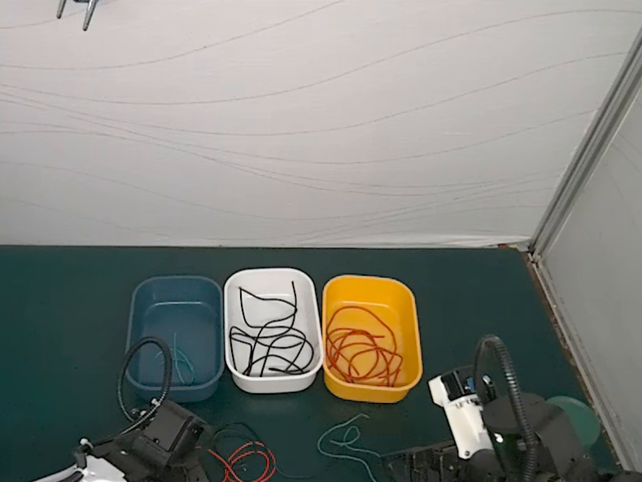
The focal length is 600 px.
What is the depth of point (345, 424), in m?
0.941
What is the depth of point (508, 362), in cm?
50.5
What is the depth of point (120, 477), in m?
0.618
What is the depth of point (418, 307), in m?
1.058
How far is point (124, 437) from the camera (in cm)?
71.6
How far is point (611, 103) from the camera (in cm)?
100.2
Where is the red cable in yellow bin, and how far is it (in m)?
(362, 348), 1.070 m
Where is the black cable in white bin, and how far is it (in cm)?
(268, 341), 106.9 cm
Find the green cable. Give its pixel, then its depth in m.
(355, 461), 0.932 m
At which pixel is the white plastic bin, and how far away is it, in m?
(272, 343), 1.069 m
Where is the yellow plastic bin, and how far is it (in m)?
(372, 326), 1.113 m
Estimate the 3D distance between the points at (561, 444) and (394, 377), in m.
0.511
